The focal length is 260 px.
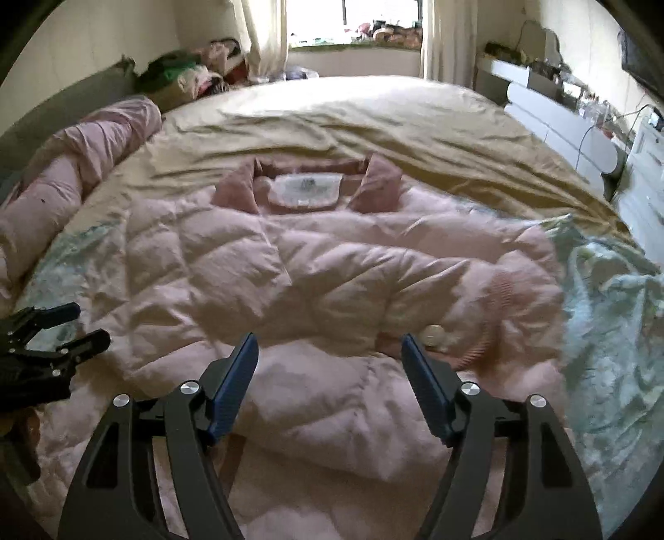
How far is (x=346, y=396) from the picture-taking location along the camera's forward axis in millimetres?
123

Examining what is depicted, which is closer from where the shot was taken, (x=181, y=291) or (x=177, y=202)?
(x=181, y=291)

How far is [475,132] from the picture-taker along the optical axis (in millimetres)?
468

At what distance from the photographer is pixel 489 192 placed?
30.2 cm

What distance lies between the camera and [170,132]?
74.3cm

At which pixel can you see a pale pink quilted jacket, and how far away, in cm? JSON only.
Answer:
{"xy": [311, 258], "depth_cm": 16.5}

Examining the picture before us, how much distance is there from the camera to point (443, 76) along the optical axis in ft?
5.151

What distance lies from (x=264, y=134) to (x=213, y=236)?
1.443 feet

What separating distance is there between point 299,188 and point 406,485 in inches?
12.19

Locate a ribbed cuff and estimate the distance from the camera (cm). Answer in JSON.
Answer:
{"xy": [502, 287], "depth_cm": 12.5}

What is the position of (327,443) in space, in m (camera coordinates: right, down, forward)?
(-0.002, 0.089, 0.112)

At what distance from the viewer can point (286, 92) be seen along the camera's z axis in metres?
0.845

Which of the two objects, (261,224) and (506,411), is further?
(261,224)

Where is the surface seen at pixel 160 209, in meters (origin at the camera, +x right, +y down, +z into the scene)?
(-0.180, -0.067, 0.220)

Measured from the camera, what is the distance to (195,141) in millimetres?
581

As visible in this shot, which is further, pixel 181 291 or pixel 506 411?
pixel 181 291

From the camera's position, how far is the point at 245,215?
0.669 ft

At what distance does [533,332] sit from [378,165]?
246mm

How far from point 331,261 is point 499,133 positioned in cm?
64.7
